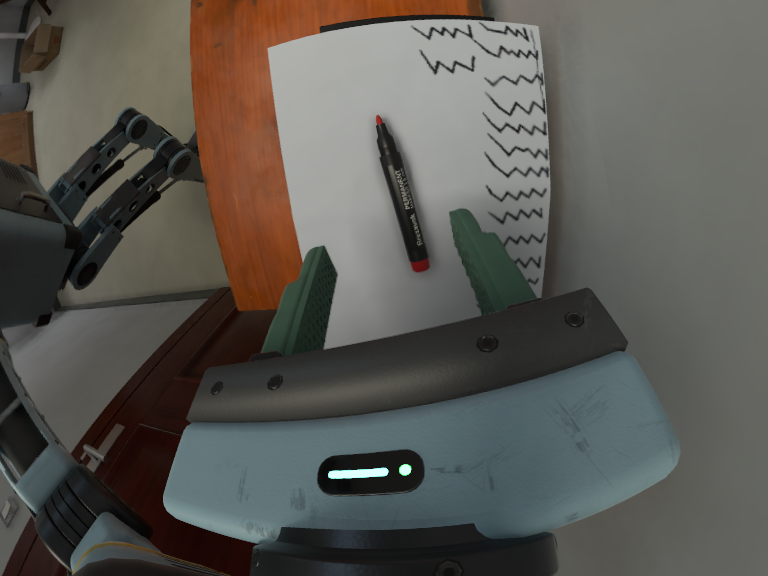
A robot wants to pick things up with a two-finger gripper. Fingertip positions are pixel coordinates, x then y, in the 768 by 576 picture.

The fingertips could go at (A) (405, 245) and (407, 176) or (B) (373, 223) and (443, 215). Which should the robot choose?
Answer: B

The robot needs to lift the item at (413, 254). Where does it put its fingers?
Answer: [[376, 201], [426, 187]]

